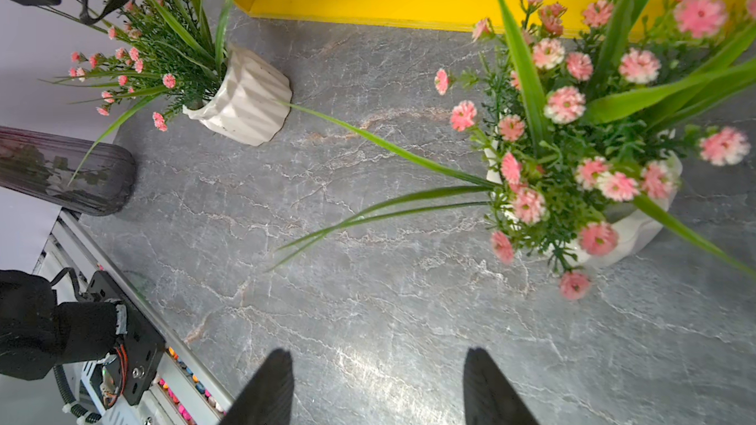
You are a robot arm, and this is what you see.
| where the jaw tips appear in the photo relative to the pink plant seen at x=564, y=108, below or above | Below. |
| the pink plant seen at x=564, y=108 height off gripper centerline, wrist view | Up 2 inches. |
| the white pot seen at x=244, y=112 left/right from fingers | Left 5 inches. |
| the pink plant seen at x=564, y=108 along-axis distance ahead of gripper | 2 inches. |
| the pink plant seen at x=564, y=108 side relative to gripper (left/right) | Right. |
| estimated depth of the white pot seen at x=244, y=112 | 15 inches. |
